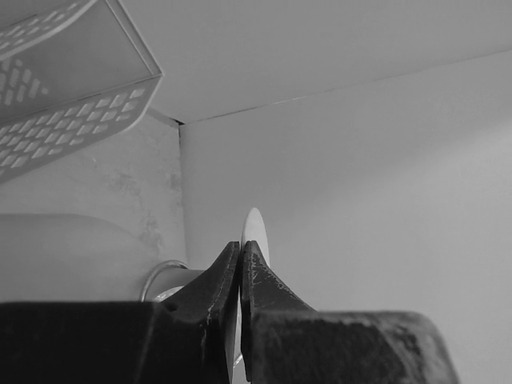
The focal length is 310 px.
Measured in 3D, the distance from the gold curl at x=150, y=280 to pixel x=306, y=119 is 68.9 centimeters.
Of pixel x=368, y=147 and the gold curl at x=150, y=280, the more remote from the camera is pixel x=368, y=147.
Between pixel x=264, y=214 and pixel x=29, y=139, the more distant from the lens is pixel x=264, y=214.
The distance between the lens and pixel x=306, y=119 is 78.9 centimeters.
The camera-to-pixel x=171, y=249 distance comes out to 73.8 centimeters.
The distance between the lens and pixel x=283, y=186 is 79.6 centimeters.
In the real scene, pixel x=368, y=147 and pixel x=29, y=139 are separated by 65.5 centimeters, point to point.
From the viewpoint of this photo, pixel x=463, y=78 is 68.5 centimeters away.
